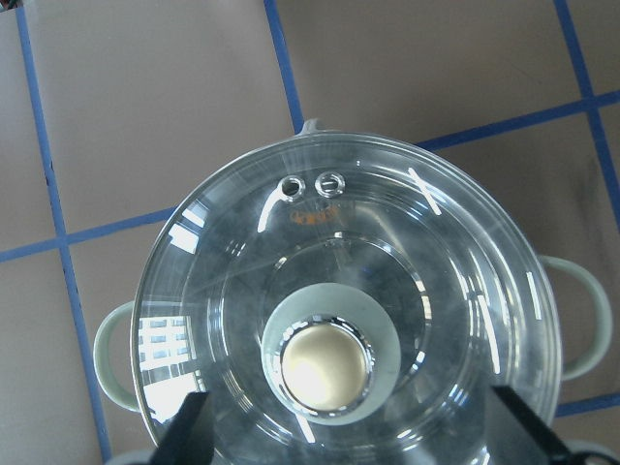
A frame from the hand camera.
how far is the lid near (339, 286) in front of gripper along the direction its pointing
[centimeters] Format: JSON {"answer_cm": 6.6}
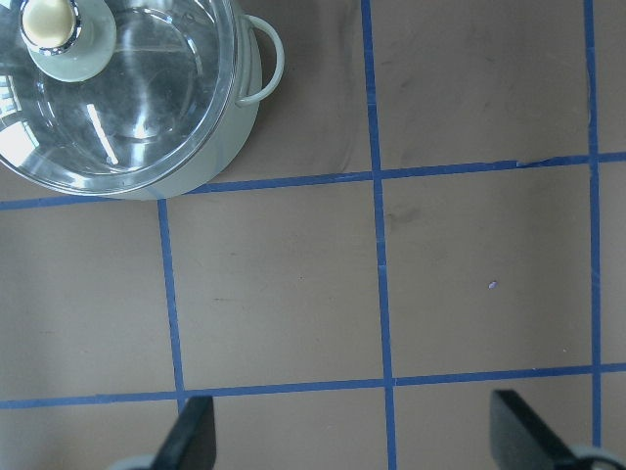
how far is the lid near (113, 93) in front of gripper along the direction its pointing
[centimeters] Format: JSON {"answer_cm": 28.2}
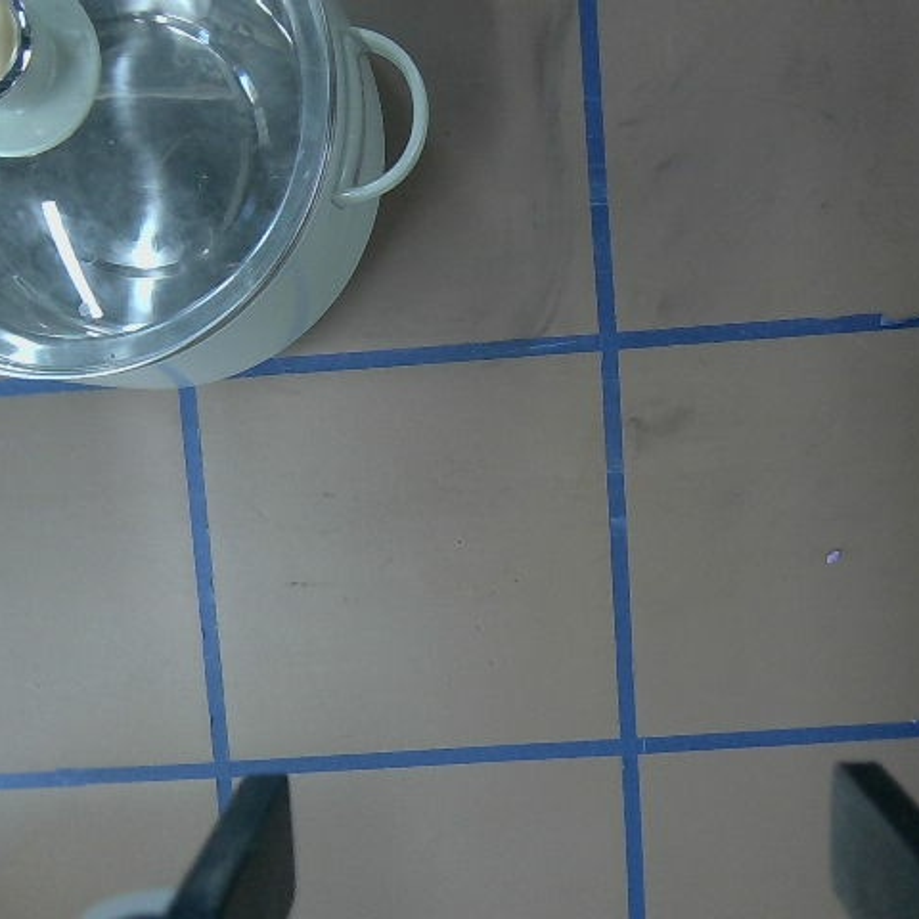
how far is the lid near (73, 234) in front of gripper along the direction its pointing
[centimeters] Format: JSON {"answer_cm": 28.9}
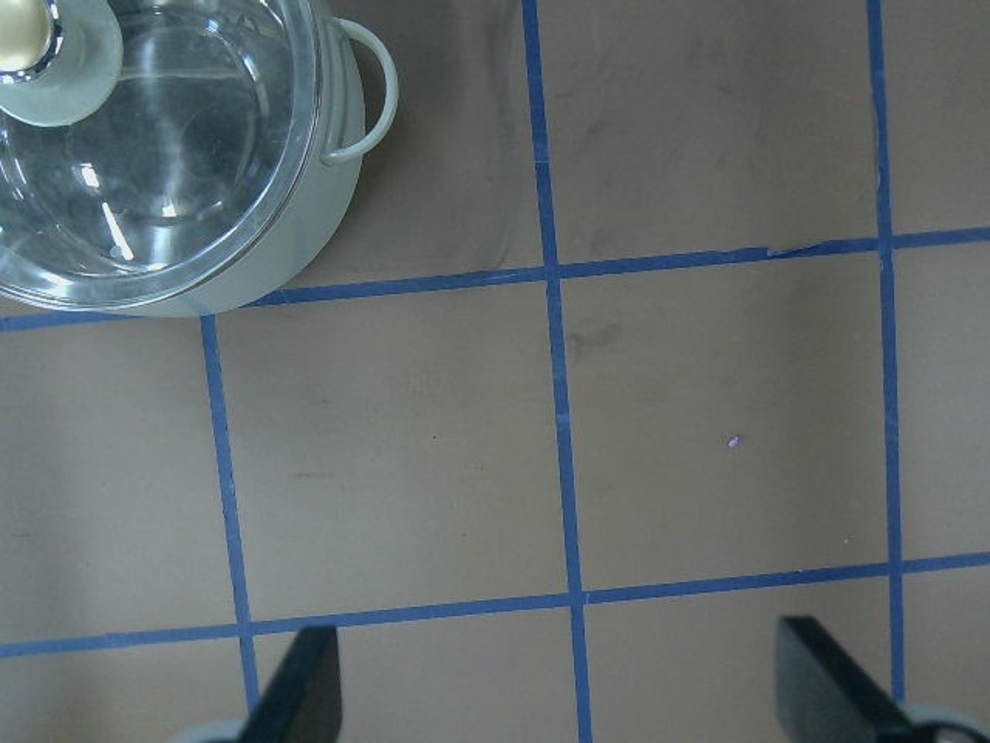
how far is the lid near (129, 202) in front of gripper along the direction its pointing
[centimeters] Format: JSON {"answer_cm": 29.4}
